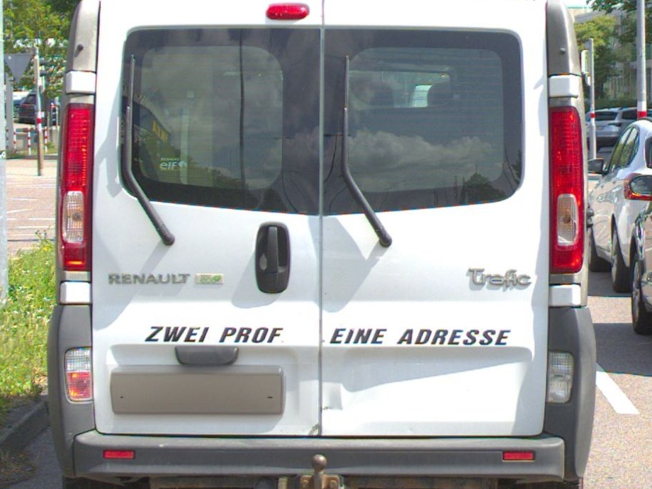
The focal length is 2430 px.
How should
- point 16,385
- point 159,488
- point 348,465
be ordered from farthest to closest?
point 16,385, point 159,488, point 348,465

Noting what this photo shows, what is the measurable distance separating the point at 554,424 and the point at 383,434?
57cm

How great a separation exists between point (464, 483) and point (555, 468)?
11.9 inches

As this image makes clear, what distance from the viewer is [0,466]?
10198mm

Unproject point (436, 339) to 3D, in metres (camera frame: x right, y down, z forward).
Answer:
(0.36, 0.31, 8.03)

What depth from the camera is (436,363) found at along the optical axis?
26.3 ft

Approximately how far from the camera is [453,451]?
7.97 meters

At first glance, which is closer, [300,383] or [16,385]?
[300,383]

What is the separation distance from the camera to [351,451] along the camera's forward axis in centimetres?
802

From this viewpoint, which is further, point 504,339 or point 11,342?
point 11,342

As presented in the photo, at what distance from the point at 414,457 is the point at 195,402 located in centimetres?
76

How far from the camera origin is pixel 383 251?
314 inches

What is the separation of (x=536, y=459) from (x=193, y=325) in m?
1.21

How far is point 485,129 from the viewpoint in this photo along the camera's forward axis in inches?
405

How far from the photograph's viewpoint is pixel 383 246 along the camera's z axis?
8.11 metres

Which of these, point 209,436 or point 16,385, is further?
point 16,385

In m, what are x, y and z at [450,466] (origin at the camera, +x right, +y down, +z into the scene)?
(0.41, 0.72, 7.96)

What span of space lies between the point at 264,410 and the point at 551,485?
3.23 ft

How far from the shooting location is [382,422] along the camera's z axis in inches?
316

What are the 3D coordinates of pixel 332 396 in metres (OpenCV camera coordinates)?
(0.02, 0.50, 8.03)

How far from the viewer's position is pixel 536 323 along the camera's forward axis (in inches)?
317

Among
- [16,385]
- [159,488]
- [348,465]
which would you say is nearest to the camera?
[348,465]

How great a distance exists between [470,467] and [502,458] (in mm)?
127
